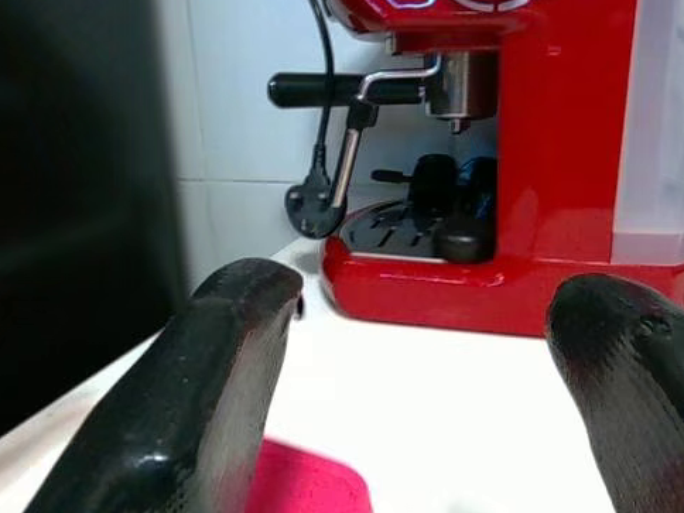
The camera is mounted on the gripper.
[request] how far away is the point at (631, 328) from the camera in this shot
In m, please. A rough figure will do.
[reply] The camera sees the point at (631, 328) at a depth of 0.07m.
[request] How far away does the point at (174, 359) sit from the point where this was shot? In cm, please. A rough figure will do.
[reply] The range from the camera to the point at (174, 359) is 7cm.
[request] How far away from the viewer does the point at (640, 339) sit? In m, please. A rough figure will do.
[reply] Seen from the camera, the point at (640, 339) lies at a depth of 0.07m.
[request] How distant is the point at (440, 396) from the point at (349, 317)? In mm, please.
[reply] The point at (440, 396) lies at a distance from the point at (349, 317) of about 119mm.
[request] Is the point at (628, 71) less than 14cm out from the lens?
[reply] no
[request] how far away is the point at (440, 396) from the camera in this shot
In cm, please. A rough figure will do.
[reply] The z-distance from the camera to the point at (440, 396) is 30cm.
